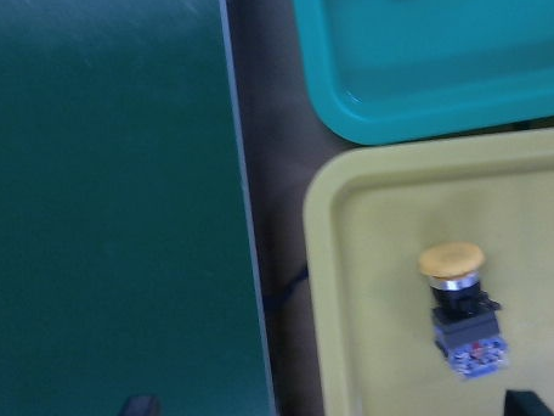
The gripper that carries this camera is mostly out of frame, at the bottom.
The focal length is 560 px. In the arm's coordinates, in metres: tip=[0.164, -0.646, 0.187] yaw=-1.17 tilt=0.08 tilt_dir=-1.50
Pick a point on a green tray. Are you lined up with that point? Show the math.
Green tray: pixel (540, 18)
Going straight down, the gripper lands at: (284, 260)
Error right in the image ≈ 0.153 m
Error up in the image ≈ 0.144 m
Image right, in the arm's axes = (cos(yaw), sin(yaw)) = (cos(-1.17), sin(-1.17)) = (0.390, -0.921)
Image up, in the arm's axes = (-sin(yaw), cos(yaw)) = (0.921, 0.390)
Move = error right × image right + error up × image up = 0.153 × (0.390, -0.921) + 0.144 × (0.921, 0.390) = (0.192, -0.085) m
New position = tip + move = (0.164, -0.646) + (0.192, -0.085) = (0.356, -0.731) m
Length of the move = √(0.192² + (-0.085)²) = 0.210 m
Lined up (within 0.02 m)? 0.210 ≥ 0.02, so no
